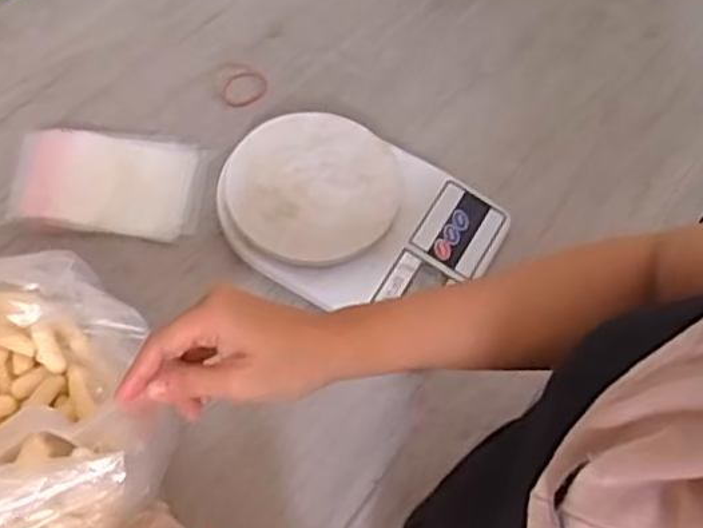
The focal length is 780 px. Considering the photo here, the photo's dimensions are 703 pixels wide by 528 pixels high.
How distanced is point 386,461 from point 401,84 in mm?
353

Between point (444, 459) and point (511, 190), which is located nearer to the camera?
point (444, 459)

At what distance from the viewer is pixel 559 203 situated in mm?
696

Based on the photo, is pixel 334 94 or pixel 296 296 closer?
pixel 296 296

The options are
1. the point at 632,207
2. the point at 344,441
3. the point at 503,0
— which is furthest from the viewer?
the point at 503,0

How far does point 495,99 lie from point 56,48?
410 millimetres

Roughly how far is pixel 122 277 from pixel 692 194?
49.7 centimetres

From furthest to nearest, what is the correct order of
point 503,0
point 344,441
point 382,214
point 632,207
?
point 503,0 → point 632,207 → point 382,214 → point 344,441

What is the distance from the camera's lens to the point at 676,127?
2.417 feet

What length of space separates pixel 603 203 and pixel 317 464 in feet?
1.135

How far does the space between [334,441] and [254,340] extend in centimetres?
17.5

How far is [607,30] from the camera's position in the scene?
0.778 meters

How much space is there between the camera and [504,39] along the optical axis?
30.04 inches

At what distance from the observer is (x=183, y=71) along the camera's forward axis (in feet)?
2.333

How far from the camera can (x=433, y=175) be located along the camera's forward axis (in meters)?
0.648

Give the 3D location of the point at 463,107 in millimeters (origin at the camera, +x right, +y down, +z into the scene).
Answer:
(103, -146, 730)

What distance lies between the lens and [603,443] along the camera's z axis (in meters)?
0.281

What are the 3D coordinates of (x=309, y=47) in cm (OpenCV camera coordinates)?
(-4.0, -20.2, 72.2)

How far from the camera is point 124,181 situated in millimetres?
625

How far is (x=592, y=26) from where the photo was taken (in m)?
0.779

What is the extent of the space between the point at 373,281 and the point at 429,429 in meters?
0.118

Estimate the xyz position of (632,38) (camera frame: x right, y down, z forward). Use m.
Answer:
(0.276, -0.223, 0.776)

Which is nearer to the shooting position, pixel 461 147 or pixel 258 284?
pixel 258 284
